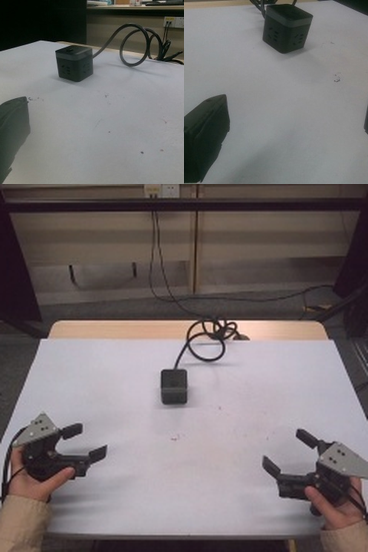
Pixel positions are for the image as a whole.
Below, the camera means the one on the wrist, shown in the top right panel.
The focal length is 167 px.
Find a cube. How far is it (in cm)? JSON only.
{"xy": [287, 27], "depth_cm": 24.7}
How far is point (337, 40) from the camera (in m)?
0.362
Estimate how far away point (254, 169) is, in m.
0.136
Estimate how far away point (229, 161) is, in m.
0.136
